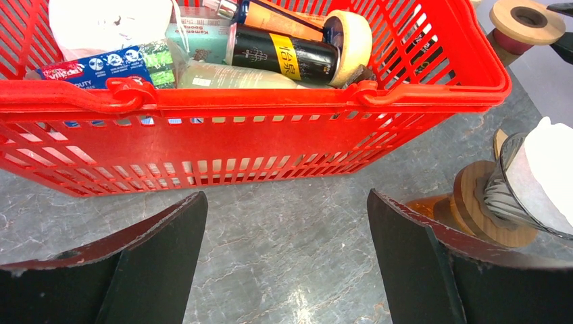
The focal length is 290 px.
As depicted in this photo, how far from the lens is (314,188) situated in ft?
1.408

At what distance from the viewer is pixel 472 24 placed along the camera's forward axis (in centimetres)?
27.3

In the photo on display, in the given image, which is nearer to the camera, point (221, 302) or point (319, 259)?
point (221, 302)

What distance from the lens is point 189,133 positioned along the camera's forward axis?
0.232 metres

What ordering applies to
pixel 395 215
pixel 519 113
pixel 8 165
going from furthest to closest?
pixel 519 113 → pixel 8 165 → pixel 395 215

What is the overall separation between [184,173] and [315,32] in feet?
0.896

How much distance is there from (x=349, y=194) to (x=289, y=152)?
0.171 m

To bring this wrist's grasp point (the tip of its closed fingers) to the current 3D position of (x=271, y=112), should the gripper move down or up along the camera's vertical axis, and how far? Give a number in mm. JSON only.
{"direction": "up", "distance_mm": 53}

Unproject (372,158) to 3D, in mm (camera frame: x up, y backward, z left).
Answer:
(6, -381, -106)

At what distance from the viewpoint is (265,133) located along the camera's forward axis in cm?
25.7

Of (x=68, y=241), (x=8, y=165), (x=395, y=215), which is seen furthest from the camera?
(x=68, y=241)

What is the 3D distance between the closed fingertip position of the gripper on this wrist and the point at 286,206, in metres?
0.261

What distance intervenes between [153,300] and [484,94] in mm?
260

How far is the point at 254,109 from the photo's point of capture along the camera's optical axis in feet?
0.638

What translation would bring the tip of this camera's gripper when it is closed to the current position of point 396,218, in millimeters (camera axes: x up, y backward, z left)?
(-2, 41, -41)

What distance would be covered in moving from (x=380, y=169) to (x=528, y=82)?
1.701 ft

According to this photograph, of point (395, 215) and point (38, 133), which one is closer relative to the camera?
point (395, 215)

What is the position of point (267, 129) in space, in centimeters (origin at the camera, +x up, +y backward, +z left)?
(2.8, -24.9, 2.0)

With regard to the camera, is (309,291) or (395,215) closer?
(395,215)

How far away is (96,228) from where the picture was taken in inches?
13.34

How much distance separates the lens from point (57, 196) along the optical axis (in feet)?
1.125

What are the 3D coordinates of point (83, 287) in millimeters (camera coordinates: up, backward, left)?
(-26, -59, 43)

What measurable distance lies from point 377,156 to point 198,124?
0.775 ft

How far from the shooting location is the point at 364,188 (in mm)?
450

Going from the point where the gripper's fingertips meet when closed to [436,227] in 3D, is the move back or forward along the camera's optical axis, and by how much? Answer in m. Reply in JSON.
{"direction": "back", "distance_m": 0.052}

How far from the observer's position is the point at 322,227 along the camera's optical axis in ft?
1.333

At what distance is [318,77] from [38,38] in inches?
12.65
